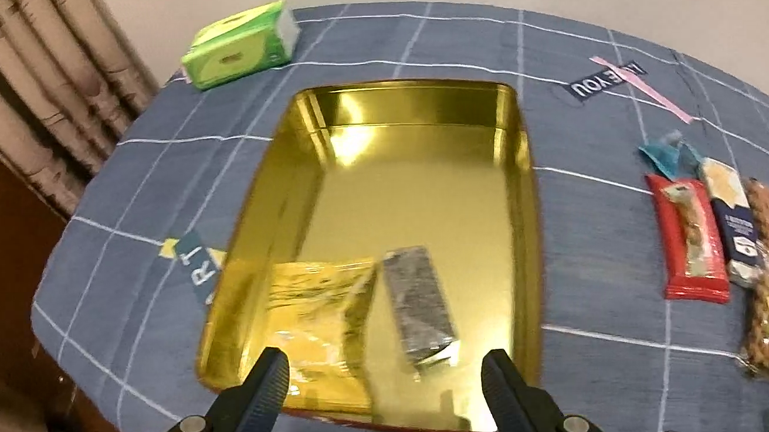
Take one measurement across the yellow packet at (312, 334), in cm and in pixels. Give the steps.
True size ≈ 6.0 cm
Edges: (264, 333), (363, 336)
Size in the image = sqrt((363 - 264)^2 + (336 - 333)^2) = 99 px
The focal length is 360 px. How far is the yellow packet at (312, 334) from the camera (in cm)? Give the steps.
Depth = focal length * true size / size in the image = 360 * 6.0 / 99 = 21.8 cm
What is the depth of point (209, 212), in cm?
28.5
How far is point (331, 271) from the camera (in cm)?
23.6
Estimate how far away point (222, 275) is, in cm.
19.7
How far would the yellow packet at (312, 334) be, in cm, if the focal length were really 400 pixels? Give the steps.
Depth = focal length * true size / size in the image = 400 * 6.0 / 99 = 24.2 cm
